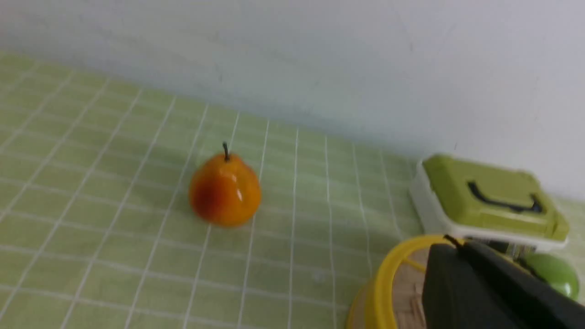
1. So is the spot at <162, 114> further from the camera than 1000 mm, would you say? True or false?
false
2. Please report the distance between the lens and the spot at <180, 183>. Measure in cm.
49.3 cm
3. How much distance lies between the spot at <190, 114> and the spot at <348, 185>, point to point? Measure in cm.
25.2 cm
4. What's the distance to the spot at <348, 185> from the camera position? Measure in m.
0.590 m
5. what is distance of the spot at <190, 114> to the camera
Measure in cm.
60.6 cm
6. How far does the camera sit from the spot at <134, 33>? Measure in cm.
58.3 cm
